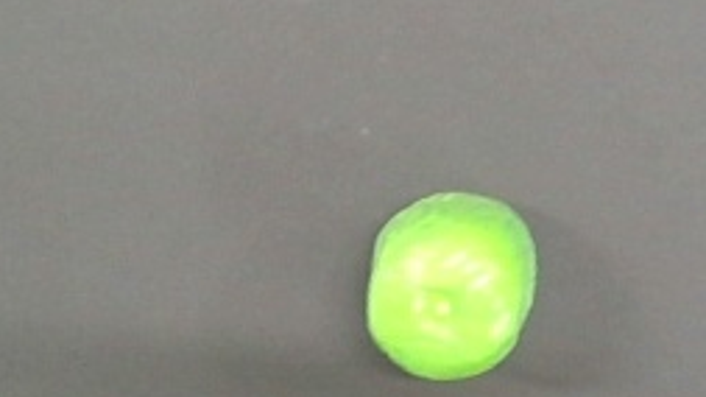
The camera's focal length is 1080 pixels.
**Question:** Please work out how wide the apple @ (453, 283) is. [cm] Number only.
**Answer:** 6.7

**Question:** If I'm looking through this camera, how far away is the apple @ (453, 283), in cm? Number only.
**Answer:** 41.1

